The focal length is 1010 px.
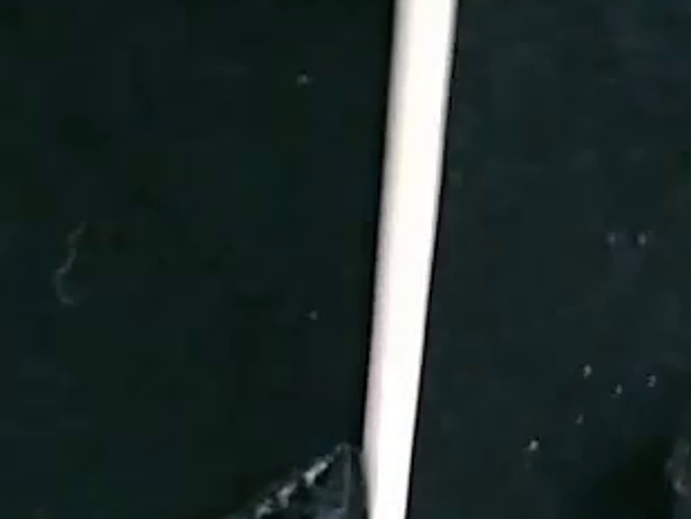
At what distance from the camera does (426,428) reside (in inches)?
4.97

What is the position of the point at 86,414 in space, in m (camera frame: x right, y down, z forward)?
(-0.032, 0.019, 0.128)

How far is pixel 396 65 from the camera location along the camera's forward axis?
119 mm

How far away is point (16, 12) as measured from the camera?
0.120m

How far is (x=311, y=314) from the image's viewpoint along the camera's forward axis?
0.410 ft

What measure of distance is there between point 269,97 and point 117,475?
5.1cm

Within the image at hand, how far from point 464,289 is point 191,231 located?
0.109 feet

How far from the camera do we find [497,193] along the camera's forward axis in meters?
0.121

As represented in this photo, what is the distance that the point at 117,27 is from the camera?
0.392 ft

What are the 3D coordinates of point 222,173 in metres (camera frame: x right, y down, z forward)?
(-0.014, -0.010, 0.122)

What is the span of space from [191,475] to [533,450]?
4.4 centimetres

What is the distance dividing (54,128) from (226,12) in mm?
24

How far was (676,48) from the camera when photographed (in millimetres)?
117

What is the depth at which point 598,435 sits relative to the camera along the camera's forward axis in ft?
0.412

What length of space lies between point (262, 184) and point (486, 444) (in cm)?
4.2

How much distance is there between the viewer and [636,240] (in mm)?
121

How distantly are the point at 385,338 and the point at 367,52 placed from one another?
3.4cm

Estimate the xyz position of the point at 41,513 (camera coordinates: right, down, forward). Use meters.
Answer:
(-0.038, 0.032, 0.130)
